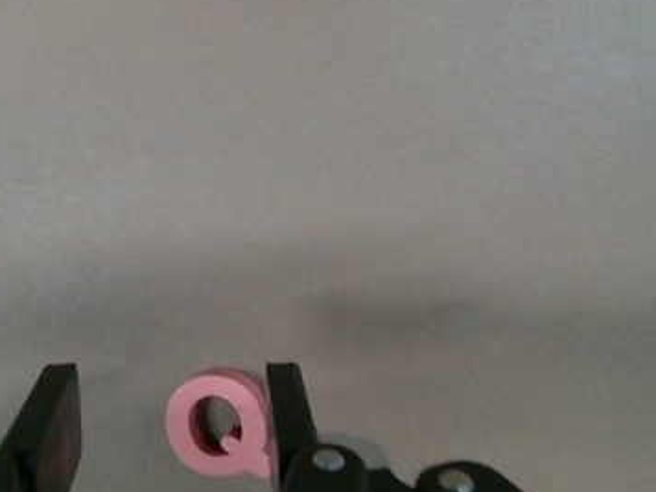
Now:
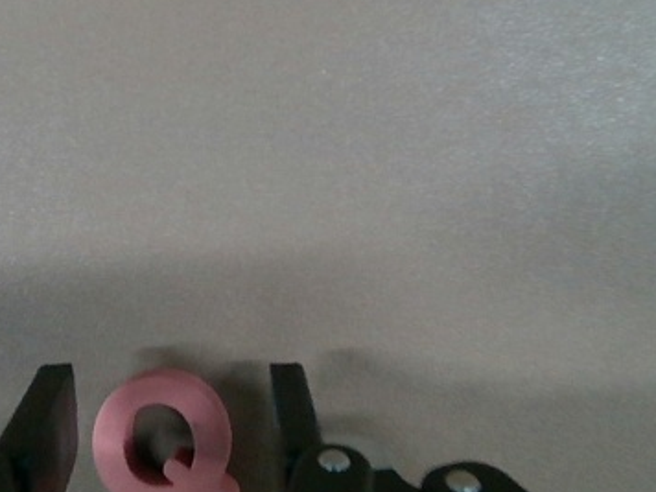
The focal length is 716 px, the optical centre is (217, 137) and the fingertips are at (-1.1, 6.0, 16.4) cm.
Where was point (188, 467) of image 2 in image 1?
[239, 440]
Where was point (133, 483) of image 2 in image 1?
[199, 454]
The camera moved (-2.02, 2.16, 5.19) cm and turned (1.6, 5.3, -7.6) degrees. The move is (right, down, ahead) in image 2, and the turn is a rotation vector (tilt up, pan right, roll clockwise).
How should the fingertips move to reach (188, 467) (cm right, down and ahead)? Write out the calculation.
Match in image 1: (239, 440)
Lens distortion: small
Without the rotation = (239, 440) rotated by (-1.6, -5.3, 7.6) degrees = (130, 461)
Disparity in x = 130 - 188 = -58 px
Pixels from centre = 130 - 217 = -87 px
Depth = (focal length · move right - pixels from centre · move ahead) / disparity = (716 · (-2.02) - (-87) · 5.19) / (-58) = (-1446.32 - (-451.53)) / (-58) = -994.79 / (-58) = 17.2 cm
Right of the camera = (x - centre x) · depth / focal length = (188 - 217) · 17.2 / 716 = -0.7 cm
Down from the camera = (y - centre y) · depth / focal length = (467 - 137) · 17.2 / 716 = 7.9 cm
From the fingertips = (right, down, depth) - fingertips = (-0.7, 7.9, 17.2) - (-1.1, 6.0, 16.4) = (0.4, 1.9, 0.8) cm
Between the fingers? no
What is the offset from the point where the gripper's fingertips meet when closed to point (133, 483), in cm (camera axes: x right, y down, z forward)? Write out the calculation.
Match in image 1: (199, 454)
Lens distortion: small
Without the rotation = (199, 454) rotated by (-1.6, -5.3, 7.6) degrees = (88, 472)
Disparity in x = 88 - 133 = -45 px
Pixels from centre = 88 - 217 = -129 px
Depth = (focal length · move right - pixels from centre · move ahead) / disparity = (716 · (-2.02) - (-129) · 5.19) / (-45) = (-1446.32 - (-669.51)) / (-45) = -776.81 / (-45) = 17.3 cm
Right of the camera = (x - centre x) · depth / focal length = (133 - 217) · 17.3 / 716 = -2.0 cm
Down from the camera = (y - centre y) · depth / focal length = (483 - 137) · 17.3 / 716 = 8.4 cm
From the fingertips = (right, down, depth) - fingertips = (-2.0, 8.4, 17.3) - (-1.1, 6.0, 16.4) = (-0.9, 2.4, 0.9) cm
Between the fingers? no
